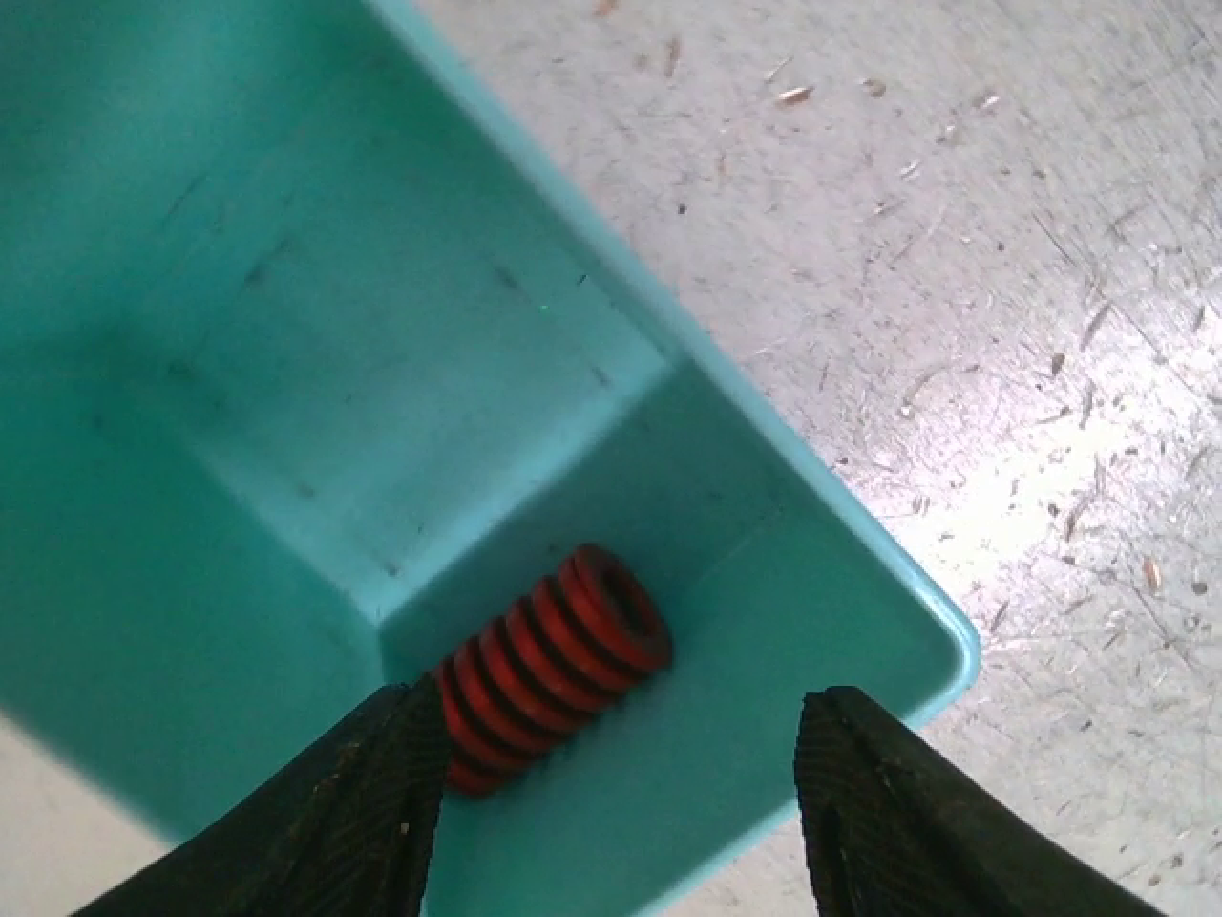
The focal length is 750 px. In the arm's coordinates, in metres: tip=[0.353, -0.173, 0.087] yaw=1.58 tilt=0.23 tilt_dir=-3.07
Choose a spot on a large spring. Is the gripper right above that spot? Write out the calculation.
Large spring: pixel (587, 635)
Spot straight below the gripper: (636, 547)
Gap right in the picture ≈ -0.009 m
Gap up in the picture ≈ -0.010 m
Picture right, in the arm's axes = (cos(yaw), sin(yaw)) = (cos(1.58), sin(1.58)) = (-0.009, 1.000)
Picture up, in the arm's axes = (-sin(yaw), cos(yaw)) = (-1.000, -0.009)
Move = gap right * picture right + gap up * picture up = -0.009 * (-0.009, 1.000) + (-0.010) * (-1.000, -0.009) = (0.010, -0.009) m
Target = tip + move = (0.353, -0.173) + (0.010, -0.009) = (0.363, -0.182) m
Length of the move = sqrt(0.010^2 + (-0.009)^2) = 0.013 m
Lined up (within 0.02 m)? 0.013 < 0.02, so yes
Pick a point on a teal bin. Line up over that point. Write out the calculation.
Teal bin: pixel (337, 367)
Spot straight below the gripper: (636, 547)
Gap right in the picture ≈ -0.063 m
Gap up in the picture ≈ 0.041 m
Picture right, in the arm's axes = (cos(yaw), sin(yaw)) = (cos(1.58), sin(1.58)) = (-0.009, 1.000)
Picture up, in the arm's axes = (-sin(yaw), cos(yaw)) = (-1.000, -0.009)
Move = gap right * picture right + gap up * picture up = -0.063 * (-0.009, 1.000) + 0.041 * (-1.000, -0.009) = (-0.040, -0.063) m
Target = tip + move = (0.353, -0.173) + (-0.040, -0.063) = (0.313, -0.236) m
Length of the move = sqrt((-0.040)^2 + (-0.063)^2) = 0.075 m
Lined up already (within 0.02 m)? 0.075 >= 0.02, so no
